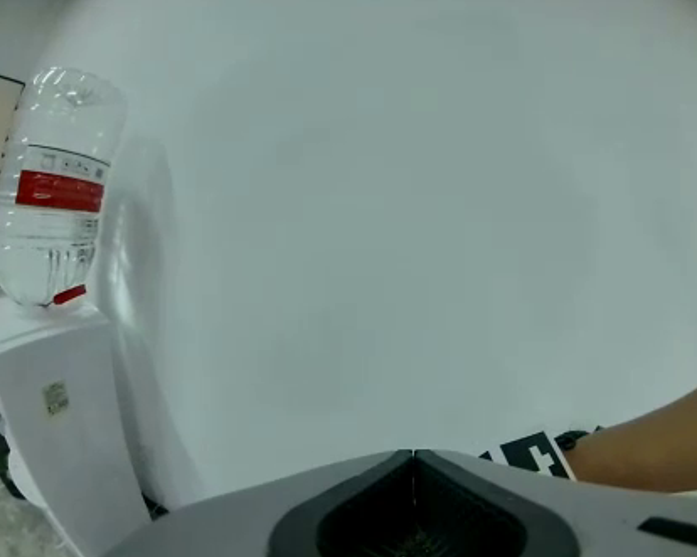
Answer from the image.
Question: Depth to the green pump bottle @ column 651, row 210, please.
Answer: not visible

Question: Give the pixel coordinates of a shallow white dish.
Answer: can't see any shallow white dish

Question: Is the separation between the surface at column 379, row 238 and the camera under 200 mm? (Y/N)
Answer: N

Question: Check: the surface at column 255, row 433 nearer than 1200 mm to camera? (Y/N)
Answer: Y

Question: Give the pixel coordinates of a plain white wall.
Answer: column 430, row 202

